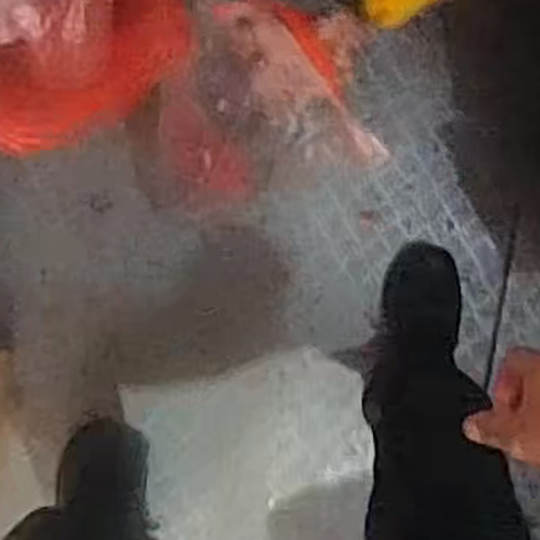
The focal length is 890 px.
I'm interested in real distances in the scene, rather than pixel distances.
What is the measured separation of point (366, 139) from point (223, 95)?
0.677 ft

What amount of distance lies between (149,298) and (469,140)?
508mm

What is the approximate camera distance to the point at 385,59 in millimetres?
1224

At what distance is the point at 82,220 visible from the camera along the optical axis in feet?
4.17

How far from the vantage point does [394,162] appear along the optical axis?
1.24 meters

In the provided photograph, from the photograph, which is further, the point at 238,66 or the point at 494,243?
the point at 494,243

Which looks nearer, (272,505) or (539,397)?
(539,397)

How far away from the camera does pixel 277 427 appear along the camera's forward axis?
50.69 inches

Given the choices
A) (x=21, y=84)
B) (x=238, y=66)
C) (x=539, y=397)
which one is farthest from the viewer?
(x=238, y=66)

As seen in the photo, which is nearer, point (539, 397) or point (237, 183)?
point (539, 397)

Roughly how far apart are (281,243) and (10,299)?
1.236 feet

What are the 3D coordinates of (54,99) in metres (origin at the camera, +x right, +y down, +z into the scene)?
(-0.252, -0.200, 1.041)

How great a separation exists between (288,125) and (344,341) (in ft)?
1.04

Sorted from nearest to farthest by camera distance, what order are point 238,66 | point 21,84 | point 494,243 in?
1. point 21,84
2. point 238,66
3. point 494,243

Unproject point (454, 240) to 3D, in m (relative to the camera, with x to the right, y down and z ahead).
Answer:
(0.264, -0.043, 1.267)

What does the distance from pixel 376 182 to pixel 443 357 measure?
267mm

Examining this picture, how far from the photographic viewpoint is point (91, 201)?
126.7 cm

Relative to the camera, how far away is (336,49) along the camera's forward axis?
118.1 centimetres

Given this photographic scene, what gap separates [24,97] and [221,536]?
0.66 meters

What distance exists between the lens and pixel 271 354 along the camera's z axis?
1.28 metres

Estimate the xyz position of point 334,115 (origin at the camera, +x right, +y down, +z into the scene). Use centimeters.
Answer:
(8.6, -20.4, 116.1)

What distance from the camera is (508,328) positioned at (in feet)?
4.21

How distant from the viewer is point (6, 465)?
1.24 metres
